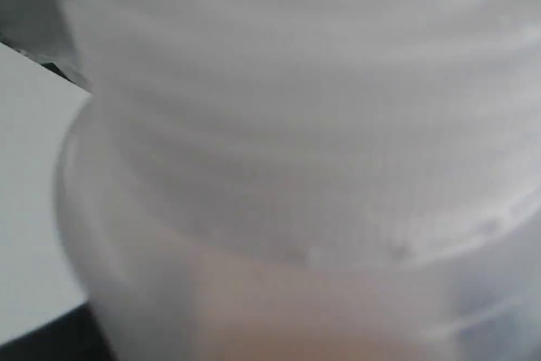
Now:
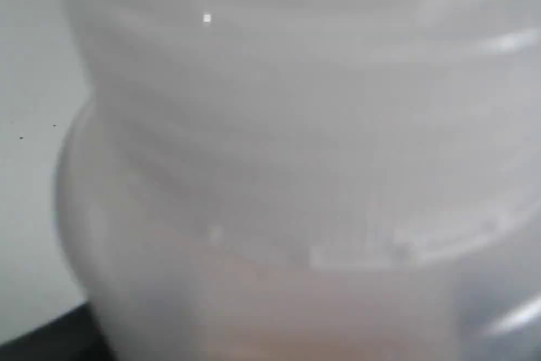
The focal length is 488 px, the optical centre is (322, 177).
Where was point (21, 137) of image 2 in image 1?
out of view
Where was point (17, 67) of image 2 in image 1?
out of view
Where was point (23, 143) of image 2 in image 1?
out of view
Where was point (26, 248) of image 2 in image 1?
out of view
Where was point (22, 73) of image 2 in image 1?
out of view
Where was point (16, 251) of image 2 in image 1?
out of view
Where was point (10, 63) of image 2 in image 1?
out of view
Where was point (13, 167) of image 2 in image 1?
out of view
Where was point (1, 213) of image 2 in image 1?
out of view
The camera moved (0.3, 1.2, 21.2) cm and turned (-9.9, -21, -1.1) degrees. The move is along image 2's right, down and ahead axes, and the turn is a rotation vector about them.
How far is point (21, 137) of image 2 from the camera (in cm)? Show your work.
Same point in image 1: out of view, so can't triangulate
Depth by eye ≈ 35.4 cm
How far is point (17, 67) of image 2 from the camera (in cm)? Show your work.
Same point in image 1: out of view, so can't triangulate
Depth by eye ≈ 40.7 cm
